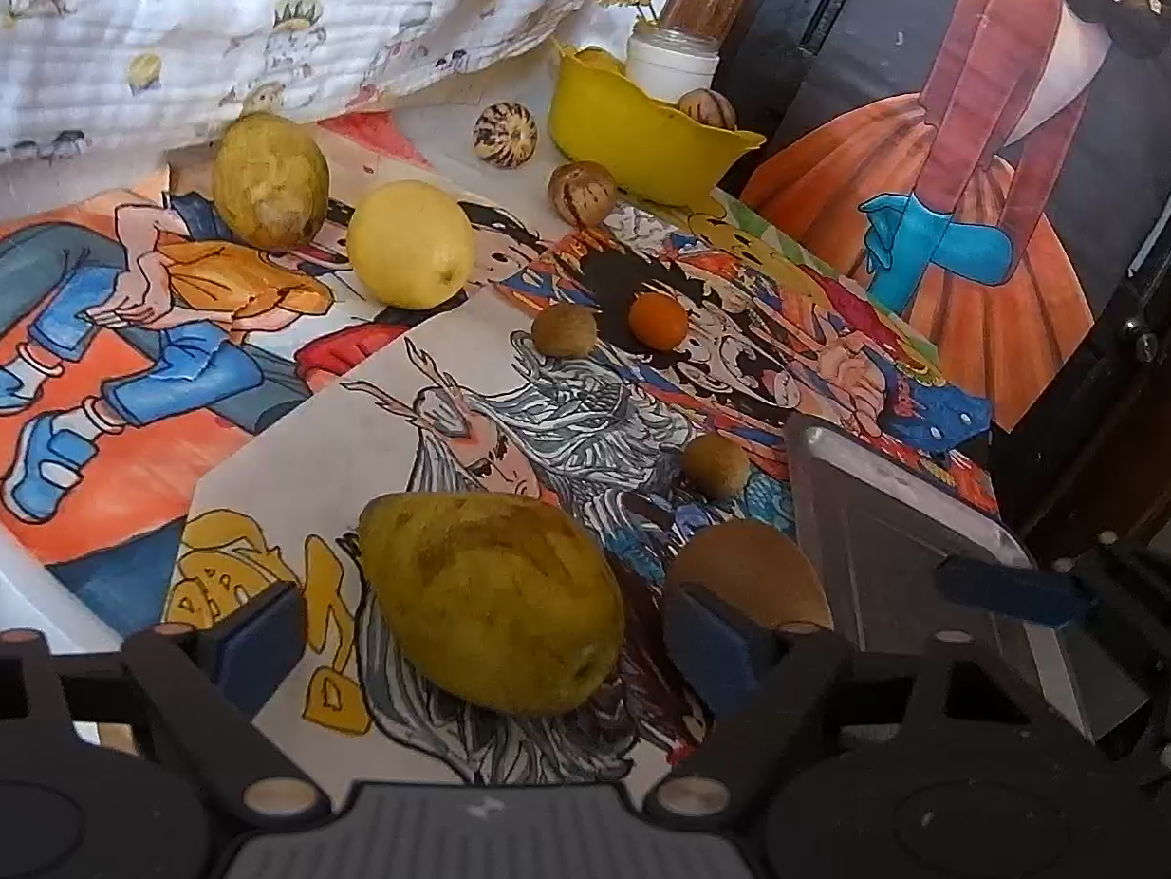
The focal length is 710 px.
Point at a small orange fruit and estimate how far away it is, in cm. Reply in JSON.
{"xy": [659, 319], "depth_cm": 36.6}
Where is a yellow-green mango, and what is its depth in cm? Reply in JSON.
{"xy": [493, 599], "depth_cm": 14.3}
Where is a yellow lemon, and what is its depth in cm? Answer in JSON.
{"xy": [411, 243], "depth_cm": 27.7}
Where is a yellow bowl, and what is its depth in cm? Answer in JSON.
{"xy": [639, 139], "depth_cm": 54.1}
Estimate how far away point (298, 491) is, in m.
0.19
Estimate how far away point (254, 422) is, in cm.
21.3
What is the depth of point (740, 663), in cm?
10.5
